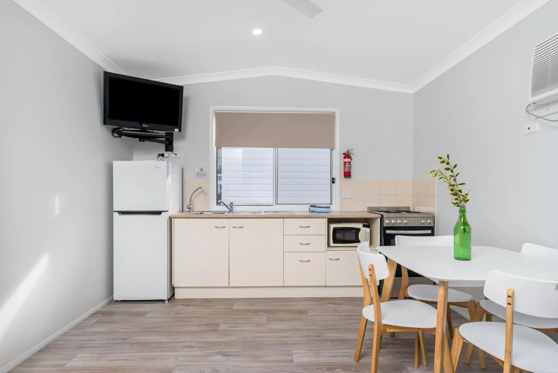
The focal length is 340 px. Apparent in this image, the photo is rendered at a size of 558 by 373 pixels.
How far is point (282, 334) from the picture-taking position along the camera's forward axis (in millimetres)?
2811

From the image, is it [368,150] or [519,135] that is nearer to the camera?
[519,135]

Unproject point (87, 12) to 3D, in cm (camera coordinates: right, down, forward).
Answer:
(-148, -134, 262)

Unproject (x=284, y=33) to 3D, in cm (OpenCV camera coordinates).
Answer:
(5, -144, 321)

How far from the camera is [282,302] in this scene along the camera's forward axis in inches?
142

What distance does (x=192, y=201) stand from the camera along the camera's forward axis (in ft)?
14.0

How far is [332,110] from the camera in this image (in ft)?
14.3

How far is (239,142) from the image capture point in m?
4.31

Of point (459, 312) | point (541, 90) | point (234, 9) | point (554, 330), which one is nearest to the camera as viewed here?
point (554, 330)

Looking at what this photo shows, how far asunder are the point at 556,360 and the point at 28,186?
10.6ft

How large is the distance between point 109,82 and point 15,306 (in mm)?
2128

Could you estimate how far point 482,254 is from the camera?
225 centimetres

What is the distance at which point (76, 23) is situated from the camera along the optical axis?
110 inches

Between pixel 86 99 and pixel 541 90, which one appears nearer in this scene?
pixel 541 90

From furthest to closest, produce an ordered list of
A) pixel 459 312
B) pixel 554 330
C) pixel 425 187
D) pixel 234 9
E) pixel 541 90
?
pixel 425 187 → pixel 459 312 → pixel 234 9 → pixel 541 90 → pixel 554 330

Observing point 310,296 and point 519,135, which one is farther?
point 310,296

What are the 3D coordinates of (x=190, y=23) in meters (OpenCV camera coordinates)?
(-0.76, -1.40, 2.91)

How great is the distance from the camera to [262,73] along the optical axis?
4273 mm

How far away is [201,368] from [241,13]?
2.70 meters

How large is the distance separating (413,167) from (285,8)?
103 inches

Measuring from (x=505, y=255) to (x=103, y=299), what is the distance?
3.61 metres

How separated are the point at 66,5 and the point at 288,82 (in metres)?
2.47

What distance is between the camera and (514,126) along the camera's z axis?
259 cm
